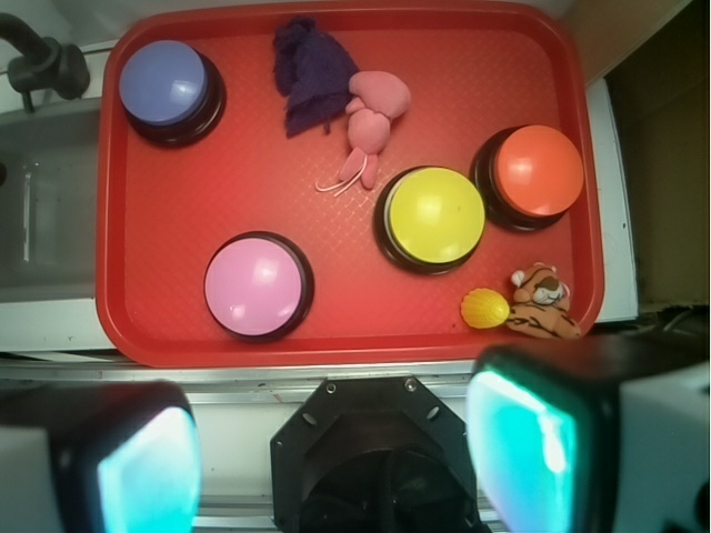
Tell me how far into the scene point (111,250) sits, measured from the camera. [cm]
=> 27.7 centimetres
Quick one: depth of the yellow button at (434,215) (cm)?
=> 25.5 centimetres
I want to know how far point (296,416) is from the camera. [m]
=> 0.262 metres
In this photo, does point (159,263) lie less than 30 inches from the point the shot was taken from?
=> yes
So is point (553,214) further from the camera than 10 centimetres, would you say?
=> yes
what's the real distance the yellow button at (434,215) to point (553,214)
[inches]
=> 3.7 inches
